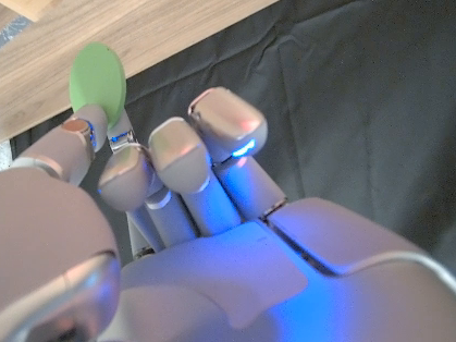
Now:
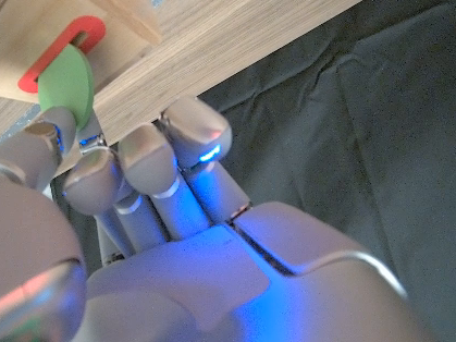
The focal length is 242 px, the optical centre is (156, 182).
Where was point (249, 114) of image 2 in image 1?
[205, 82]
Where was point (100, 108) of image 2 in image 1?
[63, 53]
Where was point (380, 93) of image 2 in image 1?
[309, 70]
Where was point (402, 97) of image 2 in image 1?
[324, 75]
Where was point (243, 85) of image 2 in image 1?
[201, 55]
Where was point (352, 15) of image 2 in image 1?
[292, 1]
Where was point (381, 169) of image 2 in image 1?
[305, 135]
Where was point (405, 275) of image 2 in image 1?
hidden
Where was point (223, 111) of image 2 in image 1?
[183, 78]
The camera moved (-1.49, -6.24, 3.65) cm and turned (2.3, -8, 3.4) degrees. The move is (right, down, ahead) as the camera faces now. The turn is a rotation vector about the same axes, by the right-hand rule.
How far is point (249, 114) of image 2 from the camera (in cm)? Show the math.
In image 1: (205, 82)
Lens distortion: small, but non-square pixels can throw off triangulation
Estimated depth ≈ 46.2 cm
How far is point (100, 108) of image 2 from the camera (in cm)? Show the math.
In image 1: (63, 53)
Lens distortion: small, but non-square pixels can throw off triangulation
Estimated depth ≈ 41.7 cm
